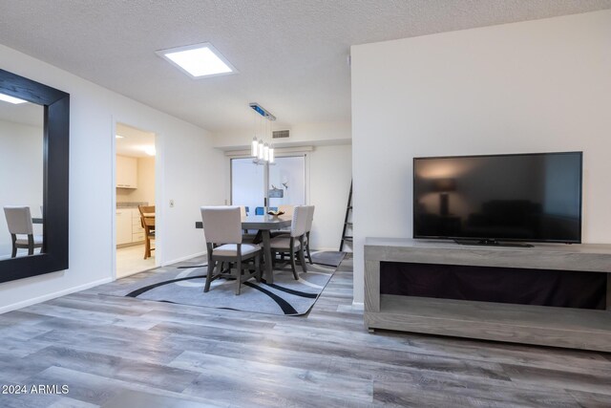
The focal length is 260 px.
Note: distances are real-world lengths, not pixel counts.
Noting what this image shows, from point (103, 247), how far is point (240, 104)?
258 centimetres

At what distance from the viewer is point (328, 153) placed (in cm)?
539

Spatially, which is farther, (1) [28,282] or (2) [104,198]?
(2) [104,198]

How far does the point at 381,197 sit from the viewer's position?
237 cm

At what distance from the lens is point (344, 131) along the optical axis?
4.77 meters

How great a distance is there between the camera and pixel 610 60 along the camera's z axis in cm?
199

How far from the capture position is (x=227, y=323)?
84.1 inches

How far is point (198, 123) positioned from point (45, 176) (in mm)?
2582

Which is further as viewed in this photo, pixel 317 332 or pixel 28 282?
pixel 28 282

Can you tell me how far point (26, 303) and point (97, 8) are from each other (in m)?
2.66

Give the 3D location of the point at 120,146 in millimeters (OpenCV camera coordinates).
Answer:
(-3928, -1218, 5629)

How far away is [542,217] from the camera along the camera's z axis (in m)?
1.87

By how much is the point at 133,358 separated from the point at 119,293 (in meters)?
1.49

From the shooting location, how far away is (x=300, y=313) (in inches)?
89.8

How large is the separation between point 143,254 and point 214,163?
7.29 feet

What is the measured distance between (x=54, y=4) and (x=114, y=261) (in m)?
2.69

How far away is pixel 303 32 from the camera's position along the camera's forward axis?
2215 millimetres

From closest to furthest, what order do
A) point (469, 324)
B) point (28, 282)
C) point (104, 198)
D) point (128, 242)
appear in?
1. point (469, 324)
2. point (28, 282)
3. point (104, 198)
4. point (128, 242)

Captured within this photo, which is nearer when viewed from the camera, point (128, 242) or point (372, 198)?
point (372, 198)

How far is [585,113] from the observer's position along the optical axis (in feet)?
6.62

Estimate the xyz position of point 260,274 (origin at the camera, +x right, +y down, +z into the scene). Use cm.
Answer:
(-56, 87, 326)

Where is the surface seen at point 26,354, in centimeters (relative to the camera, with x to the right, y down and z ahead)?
(-178, 96, 168)

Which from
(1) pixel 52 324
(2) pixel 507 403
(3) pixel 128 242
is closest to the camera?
(2) pixel 507 403
